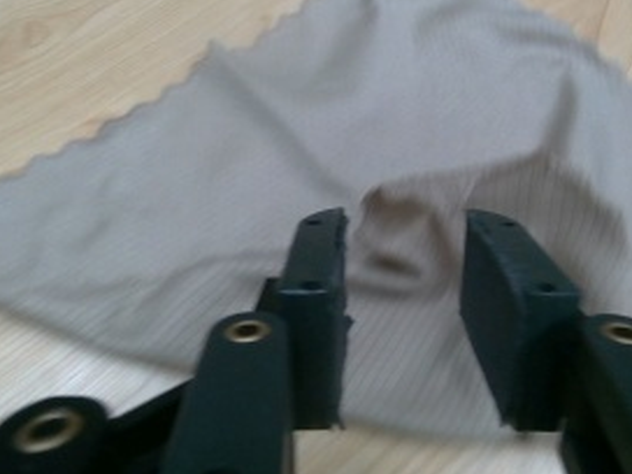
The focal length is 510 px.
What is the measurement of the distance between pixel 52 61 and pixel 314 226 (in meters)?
0.17

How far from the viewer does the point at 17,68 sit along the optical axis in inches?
8.47

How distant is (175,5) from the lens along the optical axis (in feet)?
0.74

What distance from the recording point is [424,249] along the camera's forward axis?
174 mm

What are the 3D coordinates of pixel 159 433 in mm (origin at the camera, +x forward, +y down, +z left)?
(67, 25, 20)

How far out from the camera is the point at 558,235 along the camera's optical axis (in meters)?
0.17

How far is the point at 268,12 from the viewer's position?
22.3 centimetres

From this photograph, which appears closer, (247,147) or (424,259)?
(424,259)

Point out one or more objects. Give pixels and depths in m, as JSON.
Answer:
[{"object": "beige cloth", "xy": [328, 163], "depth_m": 0.190}]

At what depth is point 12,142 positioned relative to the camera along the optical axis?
20.0 centimetres

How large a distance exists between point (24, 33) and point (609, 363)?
251 millimetres

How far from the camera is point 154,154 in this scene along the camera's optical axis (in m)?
0.20

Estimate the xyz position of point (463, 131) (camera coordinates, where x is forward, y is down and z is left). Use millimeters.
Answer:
(193, -42, -58)

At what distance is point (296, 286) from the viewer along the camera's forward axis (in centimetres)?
7.8

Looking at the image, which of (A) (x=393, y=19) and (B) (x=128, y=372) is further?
(A) (x=393, y=19)

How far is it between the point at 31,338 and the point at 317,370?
128 mm

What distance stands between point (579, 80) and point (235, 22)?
150 millimetres

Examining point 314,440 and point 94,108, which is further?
point 94,108
